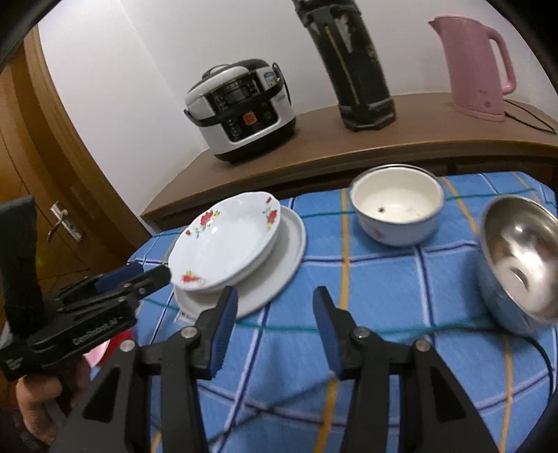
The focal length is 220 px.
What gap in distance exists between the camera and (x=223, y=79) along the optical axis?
0.301 m

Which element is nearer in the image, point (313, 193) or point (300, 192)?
point (313, 193)

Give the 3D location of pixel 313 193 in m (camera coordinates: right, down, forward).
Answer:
(0.063, -0.067, 0.318)

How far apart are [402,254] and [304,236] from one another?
114mm

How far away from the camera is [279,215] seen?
24.3cm

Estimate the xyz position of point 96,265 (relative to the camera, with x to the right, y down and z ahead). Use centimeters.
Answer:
(-58.3, 9.2, 52.2)

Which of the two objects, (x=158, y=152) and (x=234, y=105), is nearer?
(x=234, y=105)

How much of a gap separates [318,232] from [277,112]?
0.884 ft

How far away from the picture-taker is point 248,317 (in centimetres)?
20.8

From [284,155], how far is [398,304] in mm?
301

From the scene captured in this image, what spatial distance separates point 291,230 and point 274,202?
0.137 ft

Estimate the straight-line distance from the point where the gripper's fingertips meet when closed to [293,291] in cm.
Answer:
8.4

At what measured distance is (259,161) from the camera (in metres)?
0.388

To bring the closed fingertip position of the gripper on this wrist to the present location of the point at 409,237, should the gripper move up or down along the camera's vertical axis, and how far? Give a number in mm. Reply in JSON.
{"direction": "up", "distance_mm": 37}

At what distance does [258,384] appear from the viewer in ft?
0.497

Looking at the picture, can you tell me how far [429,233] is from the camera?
16.8 cm

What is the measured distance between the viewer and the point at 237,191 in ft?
1.244

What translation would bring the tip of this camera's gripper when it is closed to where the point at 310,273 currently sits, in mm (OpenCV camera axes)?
(38, 0, 87)

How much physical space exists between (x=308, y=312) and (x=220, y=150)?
0.362 metres

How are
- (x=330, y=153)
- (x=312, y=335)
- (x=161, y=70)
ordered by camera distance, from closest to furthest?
(x=312, y=335)
(x=330, y=153)
(x=161, y=70)

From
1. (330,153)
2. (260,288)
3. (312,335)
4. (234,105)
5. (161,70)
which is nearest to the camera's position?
(312,335)

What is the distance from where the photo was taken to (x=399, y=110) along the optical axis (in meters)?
0.348

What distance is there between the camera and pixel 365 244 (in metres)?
0.213

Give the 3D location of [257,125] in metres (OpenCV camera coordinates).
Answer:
(-0.028, -0.212, 0.365)

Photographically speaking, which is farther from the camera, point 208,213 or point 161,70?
point 161,70

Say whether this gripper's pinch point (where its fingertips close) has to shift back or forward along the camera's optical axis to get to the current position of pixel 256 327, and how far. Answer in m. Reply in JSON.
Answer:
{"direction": "forward", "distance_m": 0.067}

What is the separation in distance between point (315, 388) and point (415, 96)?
0.707 m
